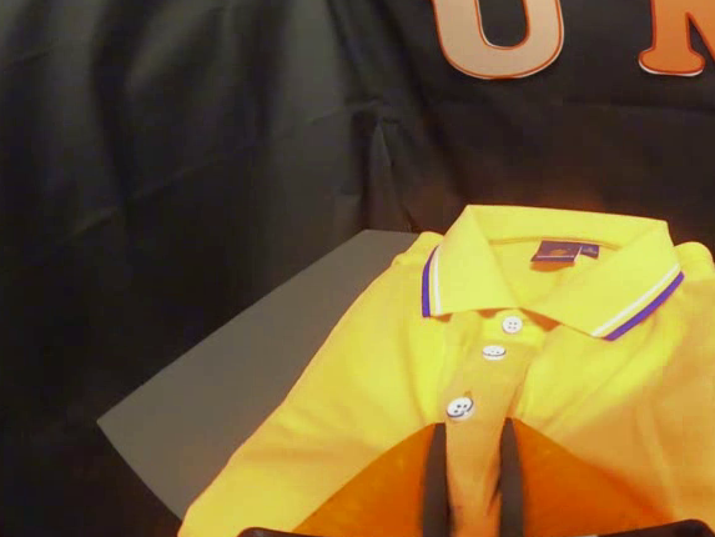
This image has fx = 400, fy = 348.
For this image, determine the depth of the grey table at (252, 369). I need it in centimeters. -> 36.2 cm
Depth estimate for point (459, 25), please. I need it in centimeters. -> 68.0 cm
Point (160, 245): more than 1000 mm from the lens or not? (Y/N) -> N
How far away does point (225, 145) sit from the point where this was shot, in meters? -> 0.702 m
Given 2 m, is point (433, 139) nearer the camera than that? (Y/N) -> Y
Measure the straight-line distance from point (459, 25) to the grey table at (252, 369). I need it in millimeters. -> 810 mm
